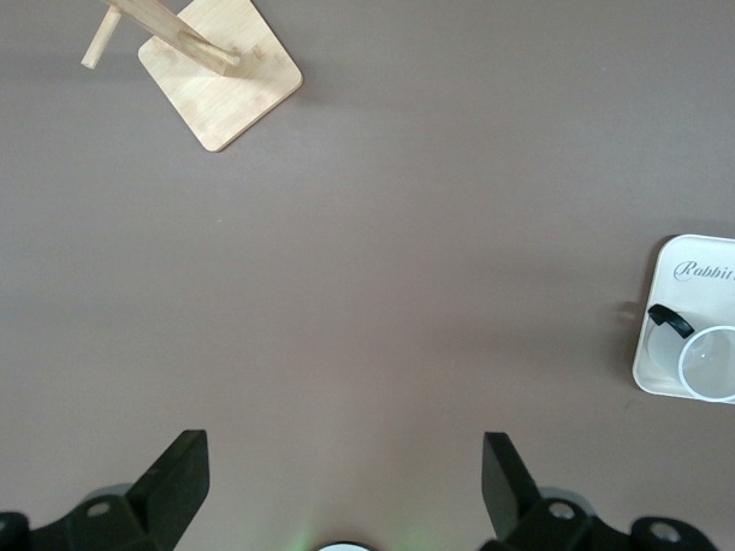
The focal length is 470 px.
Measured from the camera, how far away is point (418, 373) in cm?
66.0

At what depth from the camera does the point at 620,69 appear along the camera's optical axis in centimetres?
57.4

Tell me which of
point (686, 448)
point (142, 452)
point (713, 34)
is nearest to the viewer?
point (713, 34)

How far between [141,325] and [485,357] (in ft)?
1.629

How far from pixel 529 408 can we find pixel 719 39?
52.5 centimetres

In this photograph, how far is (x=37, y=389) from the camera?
0.708 meters

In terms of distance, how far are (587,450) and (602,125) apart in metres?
0.450

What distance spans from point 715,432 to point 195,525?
788 mm

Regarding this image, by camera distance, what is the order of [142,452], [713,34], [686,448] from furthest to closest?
[142,452] → [686,448] → [713,34]

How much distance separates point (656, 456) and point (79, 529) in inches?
29.98

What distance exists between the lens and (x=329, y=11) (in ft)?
1.931

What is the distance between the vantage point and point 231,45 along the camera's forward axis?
1.944 ft

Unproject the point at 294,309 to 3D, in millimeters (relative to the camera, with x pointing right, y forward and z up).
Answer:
(-103, 658, -48)

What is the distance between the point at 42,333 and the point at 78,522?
2.377ft

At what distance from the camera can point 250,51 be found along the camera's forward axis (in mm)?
592

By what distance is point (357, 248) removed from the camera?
637 mm

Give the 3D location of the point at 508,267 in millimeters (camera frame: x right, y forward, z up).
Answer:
(190, 626, 11)

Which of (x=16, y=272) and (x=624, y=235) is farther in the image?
(x=16, y=272)

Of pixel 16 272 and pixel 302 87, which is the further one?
pixel 16 272

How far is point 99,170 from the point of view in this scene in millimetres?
645

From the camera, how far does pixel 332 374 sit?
2.197 feet

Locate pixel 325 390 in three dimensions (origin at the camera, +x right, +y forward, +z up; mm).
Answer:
(-61, 675, -166)

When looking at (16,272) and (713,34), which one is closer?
(713,34)
